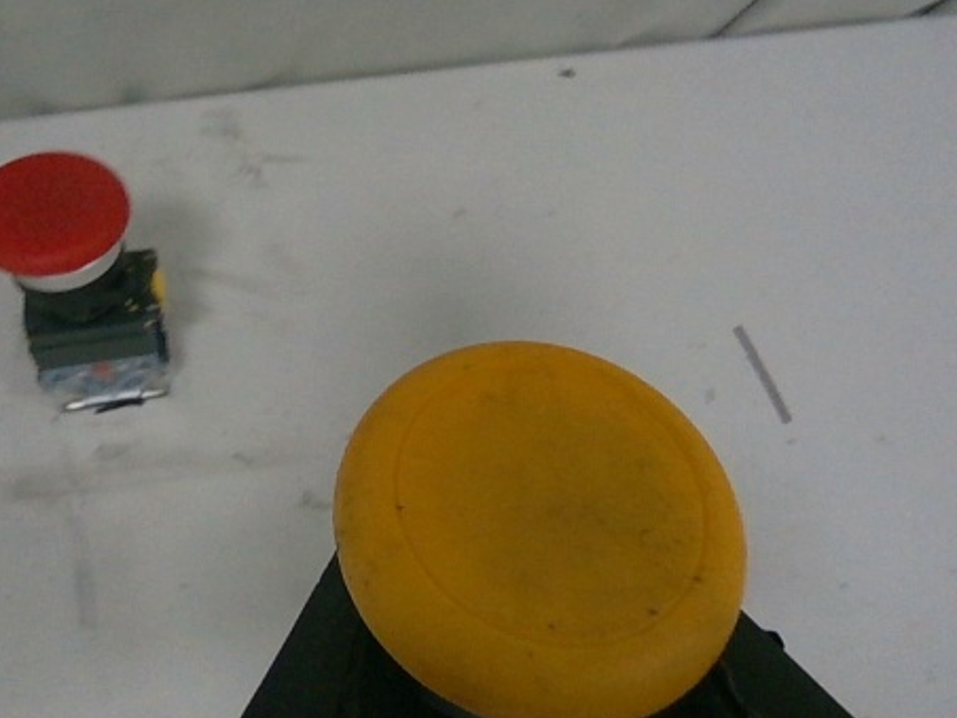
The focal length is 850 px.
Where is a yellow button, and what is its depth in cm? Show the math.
Pixel: (538, 534)
Opposite edges: (337, 537), (742, 537)
Apparent size = 742 - 337 = 405 px
True size ≈ 3.6 cm
Distance from the camera = focal length · true size / apparent size = 850 · 3.6 / 405 = 7.6 cm
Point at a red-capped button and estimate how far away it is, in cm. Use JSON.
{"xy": [49, 212], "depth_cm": 20.5}
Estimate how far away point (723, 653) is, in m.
0.073
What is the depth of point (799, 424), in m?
0.276
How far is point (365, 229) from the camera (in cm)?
30.3
